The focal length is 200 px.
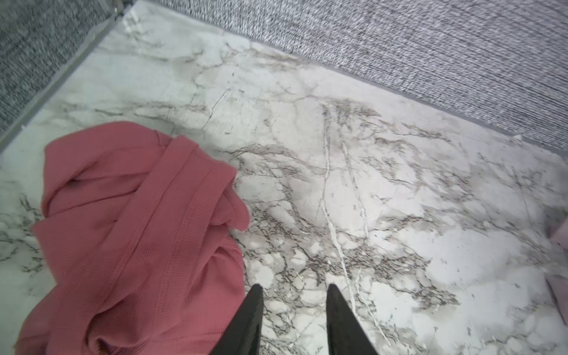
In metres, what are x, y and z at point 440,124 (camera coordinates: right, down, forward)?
(0.283, -0.103, 0.378)

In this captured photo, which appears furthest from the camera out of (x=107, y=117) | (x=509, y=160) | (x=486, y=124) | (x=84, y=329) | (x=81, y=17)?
(x=486, y=124)

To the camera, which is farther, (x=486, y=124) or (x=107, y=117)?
(x=486, y=124)

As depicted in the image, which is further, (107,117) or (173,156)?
(107,117)

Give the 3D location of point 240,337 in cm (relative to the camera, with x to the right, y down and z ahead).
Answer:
(-1.6, 4.6, 6.3)

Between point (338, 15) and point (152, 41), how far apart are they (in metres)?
0.29

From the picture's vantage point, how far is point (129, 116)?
0.817 feet

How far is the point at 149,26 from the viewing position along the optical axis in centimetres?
30.5

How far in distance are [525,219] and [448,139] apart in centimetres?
17.2

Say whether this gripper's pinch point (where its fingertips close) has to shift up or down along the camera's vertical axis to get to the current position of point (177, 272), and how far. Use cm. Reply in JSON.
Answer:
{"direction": "down", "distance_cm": 1.9}

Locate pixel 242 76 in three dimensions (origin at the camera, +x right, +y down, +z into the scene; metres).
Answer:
(-0.078, -0.154, 0.311)

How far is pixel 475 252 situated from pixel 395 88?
0.29 metres

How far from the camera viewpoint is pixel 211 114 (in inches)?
10.84

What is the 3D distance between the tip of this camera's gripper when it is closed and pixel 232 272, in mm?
123

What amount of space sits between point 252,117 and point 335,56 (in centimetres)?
21.6

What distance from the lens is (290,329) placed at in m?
0.21

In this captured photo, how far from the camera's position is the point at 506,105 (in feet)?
1.34

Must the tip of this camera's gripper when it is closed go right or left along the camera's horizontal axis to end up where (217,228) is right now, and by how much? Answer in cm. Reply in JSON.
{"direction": "left", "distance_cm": 7.1}

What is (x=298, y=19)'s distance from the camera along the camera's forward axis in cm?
34.3

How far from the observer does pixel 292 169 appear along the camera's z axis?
0.27 m

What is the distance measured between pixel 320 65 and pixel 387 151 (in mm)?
187

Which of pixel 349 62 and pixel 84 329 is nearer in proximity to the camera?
pixel 84 329

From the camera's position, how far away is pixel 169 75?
0.925 ft

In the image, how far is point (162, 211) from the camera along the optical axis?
0.17m

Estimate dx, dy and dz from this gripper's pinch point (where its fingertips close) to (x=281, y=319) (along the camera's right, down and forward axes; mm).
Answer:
(-10, 83, 113)

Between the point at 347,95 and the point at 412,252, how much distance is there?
0.25 metres

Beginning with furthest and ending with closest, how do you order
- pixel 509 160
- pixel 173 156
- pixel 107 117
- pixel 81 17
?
pixel 509 160 > pixel 81 17 > pixel 107 117 > pixel 173 156
